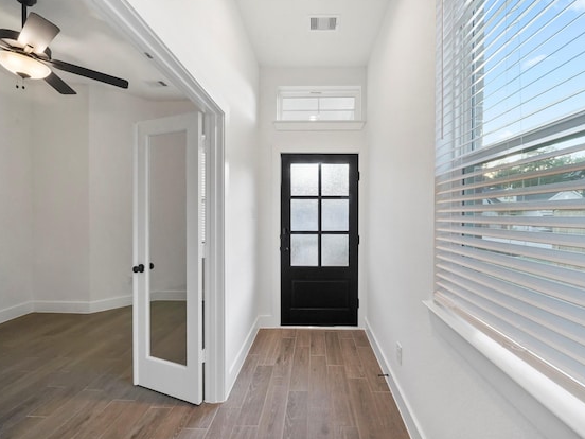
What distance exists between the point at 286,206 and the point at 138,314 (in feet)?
5.93

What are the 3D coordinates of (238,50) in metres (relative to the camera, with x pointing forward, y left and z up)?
(2.41, 0.45, 1.46)

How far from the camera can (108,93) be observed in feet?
12.5

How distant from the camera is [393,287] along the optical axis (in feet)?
6.71

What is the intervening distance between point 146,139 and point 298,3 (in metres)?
1.66

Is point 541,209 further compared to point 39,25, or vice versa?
point 39,25

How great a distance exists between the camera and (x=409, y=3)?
1738mm

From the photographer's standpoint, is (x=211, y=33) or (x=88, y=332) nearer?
(x=211, y=33)

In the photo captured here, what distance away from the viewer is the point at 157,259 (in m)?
2.14

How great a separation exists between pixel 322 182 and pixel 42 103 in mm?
3763

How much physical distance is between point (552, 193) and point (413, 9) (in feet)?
5.09

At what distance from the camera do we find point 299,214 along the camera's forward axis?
3.29 m

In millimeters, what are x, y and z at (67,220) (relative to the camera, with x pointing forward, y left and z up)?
(3838, 2970, -8)

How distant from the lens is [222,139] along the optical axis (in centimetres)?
198

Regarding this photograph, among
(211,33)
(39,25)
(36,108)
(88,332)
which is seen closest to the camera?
(211,33)

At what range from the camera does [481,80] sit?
1.01 m

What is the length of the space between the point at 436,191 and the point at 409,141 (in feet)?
1.72

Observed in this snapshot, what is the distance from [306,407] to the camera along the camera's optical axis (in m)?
1.90

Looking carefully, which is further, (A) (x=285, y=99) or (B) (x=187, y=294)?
(A) (x=285, y=99)

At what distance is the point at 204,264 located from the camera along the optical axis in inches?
78.5

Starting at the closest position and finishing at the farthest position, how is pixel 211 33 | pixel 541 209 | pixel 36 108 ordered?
pixel 541 209, pixel 211 33, pixel 36 108

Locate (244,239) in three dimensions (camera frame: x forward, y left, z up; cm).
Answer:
(260, 44, -18)

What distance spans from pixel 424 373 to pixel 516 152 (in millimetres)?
1226
